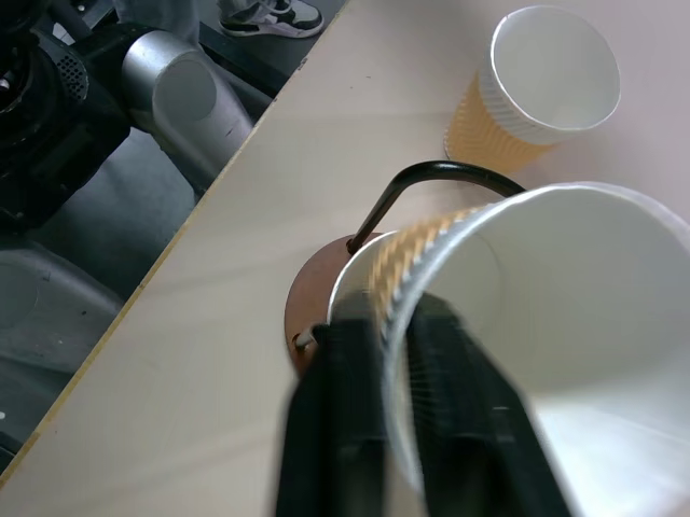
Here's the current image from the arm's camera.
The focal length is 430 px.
The estimated depth of the point at <223, 457> from the camera is 225 mm.
The distance between the lens and the point at <180, 397> is 228 mm.
Of the two, the point at <426, 24> and the point at <252, 306>, the farther is the point at <426, 24>.
The estimated distance from the point at <153, 61> to the point at <61, 363> is 299 mm.
From the point at <252, 306> to the point at <223, 457> it is 81 mm.
